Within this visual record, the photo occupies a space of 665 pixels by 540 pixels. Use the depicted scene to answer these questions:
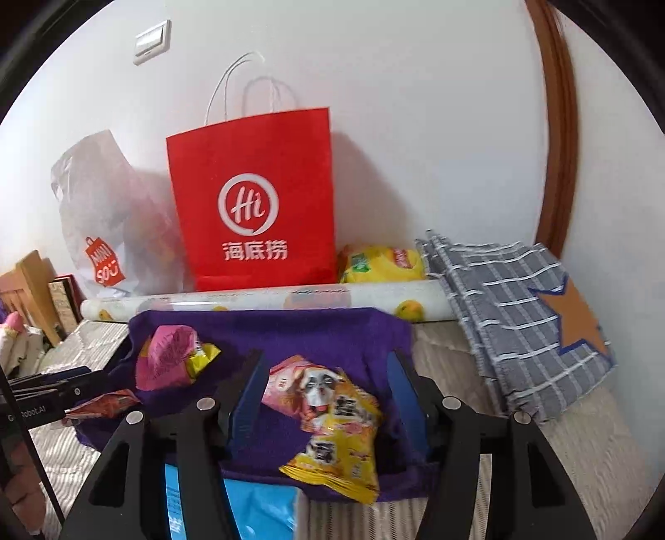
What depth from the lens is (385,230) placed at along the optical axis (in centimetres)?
44.1

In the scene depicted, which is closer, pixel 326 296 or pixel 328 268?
pixel 326 296

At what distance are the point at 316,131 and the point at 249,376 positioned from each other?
26.9cm

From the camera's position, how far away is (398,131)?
0.348 metres

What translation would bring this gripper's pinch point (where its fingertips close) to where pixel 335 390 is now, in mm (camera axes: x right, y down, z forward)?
(4, 32, 34)

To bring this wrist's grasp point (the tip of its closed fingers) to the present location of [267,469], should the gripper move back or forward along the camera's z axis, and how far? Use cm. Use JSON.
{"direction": "forward", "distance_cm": 3.5}

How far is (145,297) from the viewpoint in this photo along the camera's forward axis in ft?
1.070

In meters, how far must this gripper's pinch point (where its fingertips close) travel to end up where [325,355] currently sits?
0.156

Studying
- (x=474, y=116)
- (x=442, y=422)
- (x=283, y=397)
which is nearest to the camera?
(x=442, y=422)

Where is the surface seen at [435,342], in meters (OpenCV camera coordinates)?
(0.137, 0.068, 0.301)

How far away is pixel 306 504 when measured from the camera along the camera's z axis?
0.426 feet

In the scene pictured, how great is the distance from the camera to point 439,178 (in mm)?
387

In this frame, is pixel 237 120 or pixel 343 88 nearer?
pixel 237 120

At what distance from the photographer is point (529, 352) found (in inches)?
8.64

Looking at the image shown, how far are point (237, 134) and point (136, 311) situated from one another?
0.972 ft

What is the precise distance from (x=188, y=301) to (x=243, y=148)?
8.46 inches

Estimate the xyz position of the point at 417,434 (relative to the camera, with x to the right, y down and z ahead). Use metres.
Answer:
(0.028, 0.046, 0.068)

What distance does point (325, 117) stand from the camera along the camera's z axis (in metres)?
0.242

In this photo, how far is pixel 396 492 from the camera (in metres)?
0.136

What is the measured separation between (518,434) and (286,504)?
0.403ft

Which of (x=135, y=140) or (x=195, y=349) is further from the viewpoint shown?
(x=135, y=140)

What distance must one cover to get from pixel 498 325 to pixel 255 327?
286 mm

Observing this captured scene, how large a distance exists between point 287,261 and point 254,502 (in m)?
0.291

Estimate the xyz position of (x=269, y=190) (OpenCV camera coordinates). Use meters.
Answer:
(-0.073, -0.123, 0.297)

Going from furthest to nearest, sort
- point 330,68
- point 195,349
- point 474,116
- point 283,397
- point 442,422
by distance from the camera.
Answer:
point 474,116 → point 330,68 → point 195,349 → point 283,397 → point 442,422

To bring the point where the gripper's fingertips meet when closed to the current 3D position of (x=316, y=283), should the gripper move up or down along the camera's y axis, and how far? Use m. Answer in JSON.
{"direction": "up", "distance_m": 0.043}

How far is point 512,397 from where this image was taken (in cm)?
17.7
